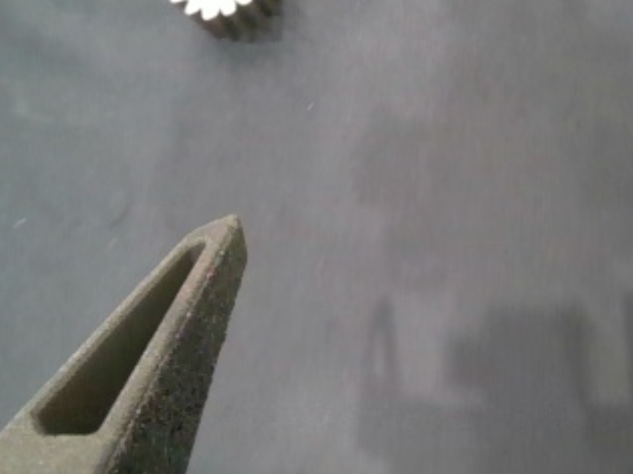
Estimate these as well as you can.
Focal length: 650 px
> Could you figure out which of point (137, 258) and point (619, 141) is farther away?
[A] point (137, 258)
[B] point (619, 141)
[A] point (137, 258)
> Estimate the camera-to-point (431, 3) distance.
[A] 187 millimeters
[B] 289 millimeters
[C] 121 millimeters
[B] 289 millimeters
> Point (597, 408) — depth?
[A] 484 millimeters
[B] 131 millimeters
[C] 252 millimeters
[C] 252 millimeters
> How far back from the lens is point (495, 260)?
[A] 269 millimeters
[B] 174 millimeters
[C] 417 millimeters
[A] 269 millimeters
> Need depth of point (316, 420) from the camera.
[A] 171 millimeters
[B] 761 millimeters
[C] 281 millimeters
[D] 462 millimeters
[C] 281 millimeters
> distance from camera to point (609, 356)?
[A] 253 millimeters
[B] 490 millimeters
[A] 253 millimeters
